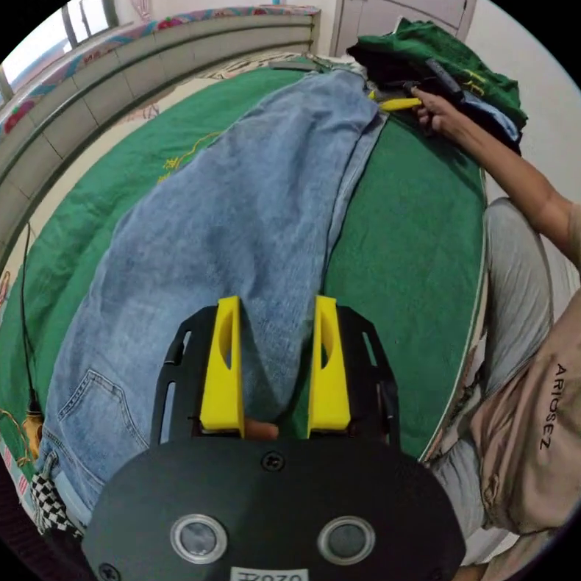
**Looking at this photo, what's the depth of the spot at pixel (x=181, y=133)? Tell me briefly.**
From where the picture was taken, the spot at pixel (x=181, y=133) is about 400 millimeters away.

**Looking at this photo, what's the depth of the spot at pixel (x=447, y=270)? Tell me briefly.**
From where the picture was taken, the spot at pixel (x=447, y=270) is about 293 millimeters away.

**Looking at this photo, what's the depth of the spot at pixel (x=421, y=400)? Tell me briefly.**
From where the picture was taken, the spot at pixel (x=421, y=400) is about 229 millimeters away.

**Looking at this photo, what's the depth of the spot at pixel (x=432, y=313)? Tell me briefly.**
From where the picture was taken, the spot at pixel (x=432, y=313) is about 266 millimeters away.

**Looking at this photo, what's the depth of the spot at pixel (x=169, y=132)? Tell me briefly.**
From where the picture was taken, the spot at pixel (x=169, y=132) is about 398 millimeters away.

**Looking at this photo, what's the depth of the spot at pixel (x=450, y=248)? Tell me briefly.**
From where the picture was taken, the spot at pixel (x=450, y=248) is about 306 millimeters away.

